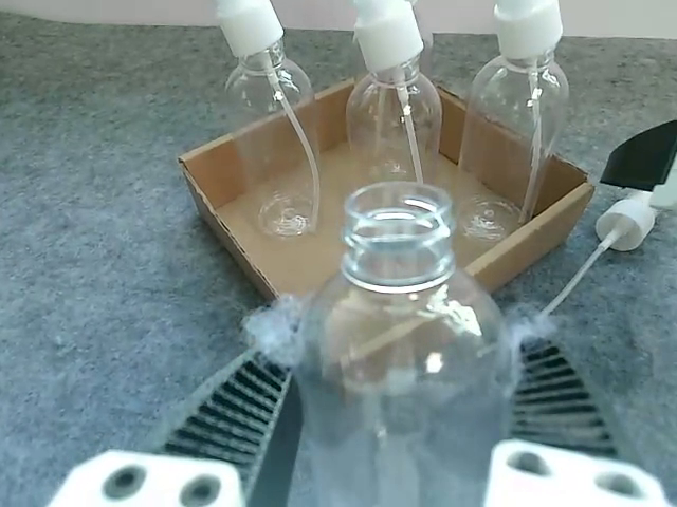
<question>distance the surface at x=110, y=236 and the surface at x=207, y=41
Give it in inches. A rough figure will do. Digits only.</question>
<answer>9</answer>
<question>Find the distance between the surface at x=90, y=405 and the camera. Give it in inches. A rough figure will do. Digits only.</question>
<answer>9</answer>
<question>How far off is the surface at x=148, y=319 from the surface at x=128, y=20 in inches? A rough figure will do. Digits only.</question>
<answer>14</answer>
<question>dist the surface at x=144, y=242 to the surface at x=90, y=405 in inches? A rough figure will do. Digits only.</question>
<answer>4</answer>
